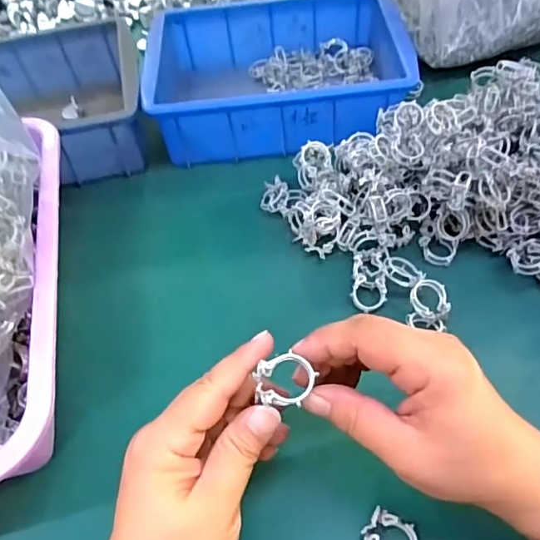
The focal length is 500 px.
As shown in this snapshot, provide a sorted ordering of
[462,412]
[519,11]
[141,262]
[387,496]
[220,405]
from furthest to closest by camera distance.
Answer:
[519,11]
[141,262]
[387,496]
[220,405]
[462,412]

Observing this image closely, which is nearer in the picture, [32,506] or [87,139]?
[32,506]

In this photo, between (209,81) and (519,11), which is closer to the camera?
(519,11)

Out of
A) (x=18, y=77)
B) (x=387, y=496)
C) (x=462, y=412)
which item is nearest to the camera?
(x=462, y=412)

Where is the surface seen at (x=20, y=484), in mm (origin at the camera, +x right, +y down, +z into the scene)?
(-158, 136, 320)

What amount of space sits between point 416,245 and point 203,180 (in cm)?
20.7

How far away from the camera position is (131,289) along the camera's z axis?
0.411m

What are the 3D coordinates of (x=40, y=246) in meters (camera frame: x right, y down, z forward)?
(-0.150, -0.015, 0.331)

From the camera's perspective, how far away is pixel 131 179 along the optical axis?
1.598 feet

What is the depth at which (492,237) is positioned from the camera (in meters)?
0.382

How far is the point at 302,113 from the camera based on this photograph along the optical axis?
0.447 m

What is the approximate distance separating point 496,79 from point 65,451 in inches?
17.34

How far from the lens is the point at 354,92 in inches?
17.16

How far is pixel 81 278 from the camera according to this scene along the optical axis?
1.384 feet

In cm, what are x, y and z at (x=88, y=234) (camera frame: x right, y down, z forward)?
(-16.3, -3.2, 45.3)

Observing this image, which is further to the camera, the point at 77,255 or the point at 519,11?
the point at 519,11

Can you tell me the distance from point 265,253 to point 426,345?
0.217 m

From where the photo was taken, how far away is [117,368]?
363 mm

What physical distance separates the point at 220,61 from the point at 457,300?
1.245 ft

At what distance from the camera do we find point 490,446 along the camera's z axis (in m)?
0.214

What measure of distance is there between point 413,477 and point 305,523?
3.75 inches

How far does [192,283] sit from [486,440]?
0.260 meters

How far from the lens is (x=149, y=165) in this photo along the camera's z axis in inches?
19.17
